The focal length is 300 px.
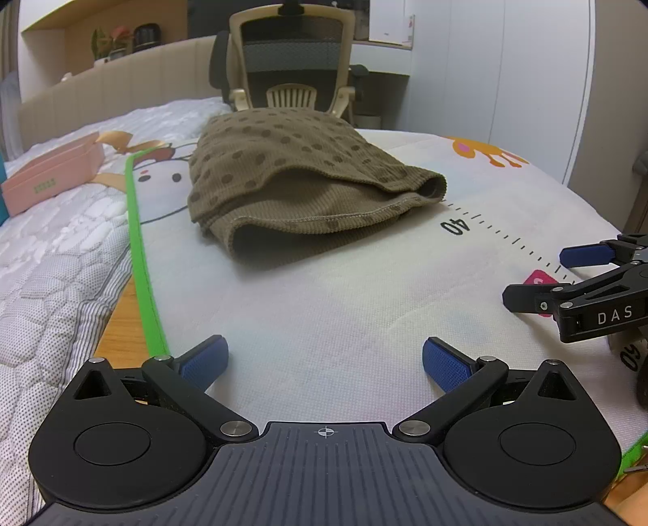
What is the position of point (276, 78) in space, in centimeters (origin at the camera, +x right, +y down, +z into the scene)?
(-19.8, -76.5, 101.6)

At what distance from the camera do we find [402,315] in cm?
17.5

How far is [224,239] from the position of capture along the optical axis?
19.4 cm

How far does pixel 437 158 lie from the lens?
0.407m

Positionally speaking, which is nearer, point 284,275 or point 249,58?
point 284,275

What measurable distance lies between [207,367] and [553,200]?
0.456 meters

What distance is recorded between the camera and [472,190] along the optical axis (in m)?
0.329

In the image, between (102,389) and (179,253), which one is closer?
(102,389)

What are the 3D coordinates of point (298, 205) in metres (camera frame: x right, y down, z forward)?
(-0.021, -0.050, 0.224)

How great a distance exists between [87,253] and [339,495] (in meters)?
0.313

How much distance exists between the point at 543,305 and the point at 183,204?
1.051 feet

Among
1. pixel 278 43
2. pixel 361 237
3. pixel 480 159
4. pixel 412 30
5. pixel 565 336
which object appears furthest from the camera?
pixel 412 30

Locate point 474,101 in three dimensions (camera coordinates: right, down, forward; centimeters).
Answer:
(56.4, -64.8, 92.4)

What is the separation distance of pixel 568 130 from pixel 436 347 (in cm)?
83.0

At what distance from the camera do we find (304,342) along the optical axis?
15.9cm

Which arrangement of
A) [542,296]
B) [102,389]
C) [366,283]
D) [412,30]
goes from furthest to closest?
[412,30] > [366,283] > [542,296] > [102,389]

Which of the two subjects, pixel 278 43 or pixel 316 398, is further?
pixel 278 43

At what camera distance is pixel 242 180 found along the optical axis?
0.231 metres

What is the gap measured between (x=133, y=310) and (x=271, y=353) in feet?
0.350

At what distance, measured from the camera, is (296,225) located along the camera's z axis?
0.674ft

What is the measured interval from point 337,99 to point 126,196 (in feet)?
3.288

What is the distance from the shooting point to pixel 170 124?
688mm

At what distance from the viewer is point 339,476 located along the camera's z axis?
0.048 meters
